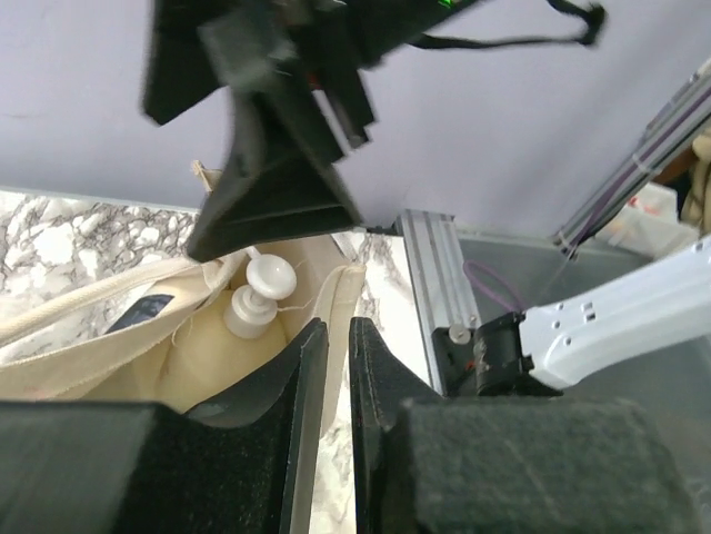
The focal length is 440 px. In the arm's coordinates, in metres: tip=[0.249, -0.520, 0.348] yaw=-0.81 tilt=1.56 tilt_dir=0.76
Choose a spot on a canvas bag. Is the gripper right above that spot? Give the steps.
Canvas bag: pixel (94, 361)
Spot straight below the gripper: (258, 513)
Offset right in the picture ≈ -0.099 m
Offset up in the picture ≈ 0.017 m
Picture right, in the arm's axes = (cos(yaw), sin(yaw)) = (cos(-0.81), sin(-0.81)) = (0.689, -0.724)
Picture up, in the arm's axes = (-sin(yaw), cos(yaw)) = (0.724, 0.689)
Move = offset right × picture right + offset up × picture up = -0.099 × (0.689, -0.724) + 0.017 × (0.724, 0.689) = (-0.056, 0.083) m
Goal = tip + move = (0.249, -0.520) + (-0.056, 0.083) = (0.193, -0.437) m
Length of the move = √((-0.056)² + 0.083²) = 0.100 m
Lined up (within 0.02 m)? 0.100 ≥ 0.02, so no
